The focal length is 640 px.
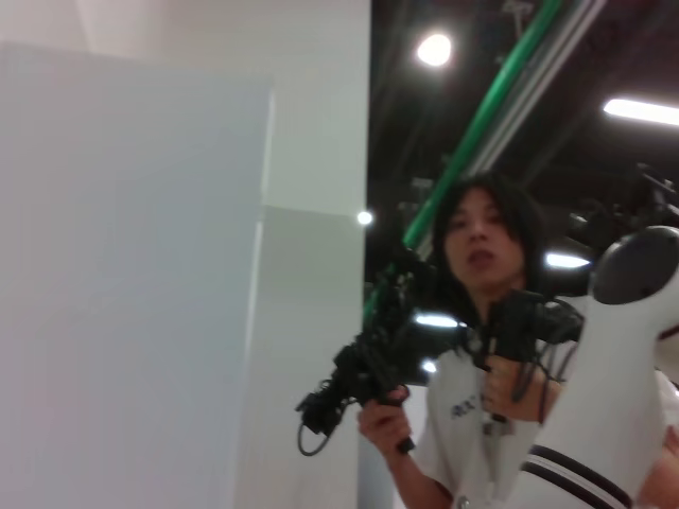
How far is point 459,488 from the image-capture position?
3.653 ft

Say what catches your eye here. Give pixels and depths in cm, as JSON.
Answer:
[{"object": "person", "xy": [456, 435], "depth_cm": 116.7}]

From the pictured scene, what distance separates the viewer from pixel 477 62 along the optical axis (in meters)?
5.63

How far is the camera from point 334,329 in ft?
7.34

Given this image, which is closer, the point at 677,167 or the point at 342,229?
the point at 342,229

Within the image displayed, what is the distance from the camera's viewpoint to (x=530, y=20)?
510.6cm

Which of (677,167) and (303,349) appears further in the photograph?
(677,167)

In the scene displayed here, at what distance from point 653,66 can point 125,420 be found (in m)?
5.42

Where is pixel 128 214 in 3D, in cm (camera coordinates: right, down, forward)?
(-26.3, -5.5, 83.9)

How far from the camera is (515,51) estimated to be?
4.75m

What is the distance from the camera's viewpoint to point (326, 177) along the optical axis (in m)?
2.51

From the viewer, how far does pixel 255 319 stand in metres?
2.19

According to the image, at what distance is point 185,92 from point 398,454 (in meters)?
0.70

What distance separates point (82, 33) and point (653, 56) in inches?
186.22

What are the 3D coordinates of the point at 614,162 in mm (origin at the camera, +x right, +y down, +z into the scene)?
(2753, -923, 6357)

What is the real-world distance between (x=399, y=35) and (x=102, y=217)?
506.1cm

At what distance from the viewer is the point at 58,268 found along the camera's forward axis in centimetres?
78.8
